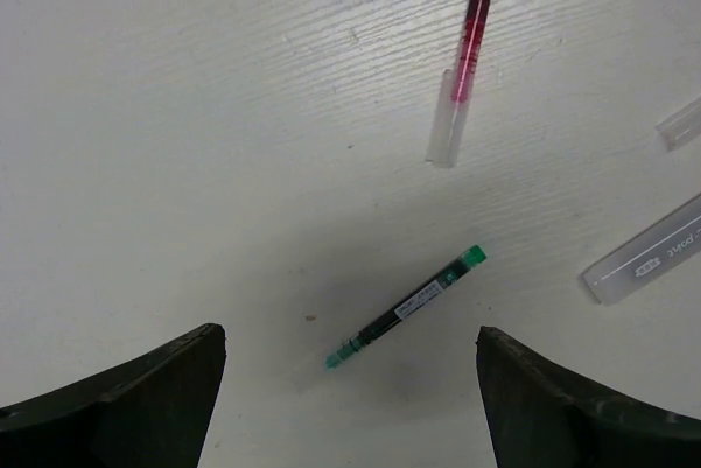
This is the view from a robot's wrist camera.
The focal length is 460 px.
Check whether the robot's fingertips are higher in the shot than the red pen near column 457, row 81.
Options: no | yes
no
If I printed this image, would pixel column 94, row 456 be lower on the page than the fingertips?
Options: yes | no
yes
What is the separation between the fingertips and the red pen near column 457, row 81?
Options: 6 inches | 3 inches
6 inches
